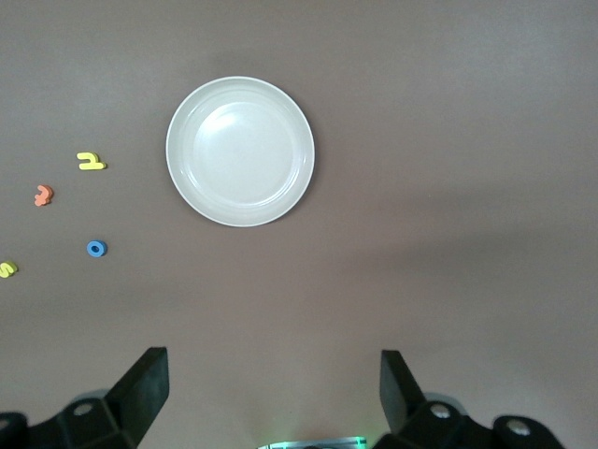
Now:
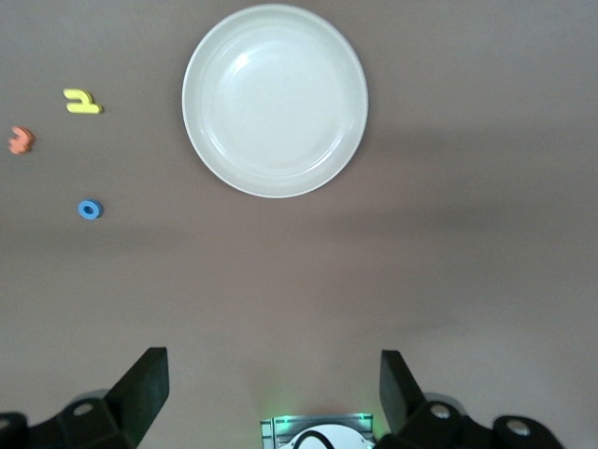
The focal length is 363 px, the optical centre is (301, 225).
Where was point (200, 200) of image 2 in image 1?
[187, 235]
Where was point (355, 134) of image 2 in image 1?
[309, 168]
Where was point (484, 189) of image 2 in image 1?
[430, 207]
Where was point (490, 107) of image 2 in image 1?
[421, 138]
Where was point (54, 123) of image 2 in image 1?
[69, 179]
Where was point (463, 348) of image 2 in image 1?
[442, 361]
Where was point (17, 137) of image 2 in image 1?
[40, 193]
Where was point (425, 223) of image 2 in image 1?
[383, 241]
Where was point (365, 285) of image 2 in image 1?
[339, 303]
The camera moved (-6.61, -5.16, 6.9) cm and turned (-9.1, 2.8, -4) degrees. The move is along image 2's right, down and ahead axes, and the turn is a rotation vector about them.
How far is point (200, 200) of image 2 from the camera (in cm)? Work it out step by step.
In image 1: (187, 235)
Lens distortion: small
Without the rotation = (187, 235) rotated by (9.1, -2.8, 4) degrees = (168, 168)
Disparity in x = 168 − 200 = -32 px
Pixels from centre = 168 − 301 = -133 px
Depth = (focal length × move right − pixels from centre × move ahead) ÷ disparity = (363 × (-6.61) − (-133) × 6.9) ÷ (-32) = (-2399.43 − (-917.7)) ÷ (-32) = -1481.73 ÷ (-32) = 46.3 cm
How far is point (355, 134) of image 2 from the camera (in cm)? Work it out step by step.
In image 1: (309, 168)
Lens distortion: small
Without the rotation = (309, 168) rotated by (9.1, -2.8, 4) degrees = (297, 107)
Disparity in x = 297 − 355 = -58 px
Pixels from centre = 297 − 301 = -4 px
Depth = (focal length × move right − pixels from centre × move ahead) ÷ disparity = (363 × (-6.61) − (-4) × 6.9) ÷ (-58) = (-2399.43 − (-27.6)) ÷ (-58) = -2371.83 ÷ (-58) = 40.9 cm
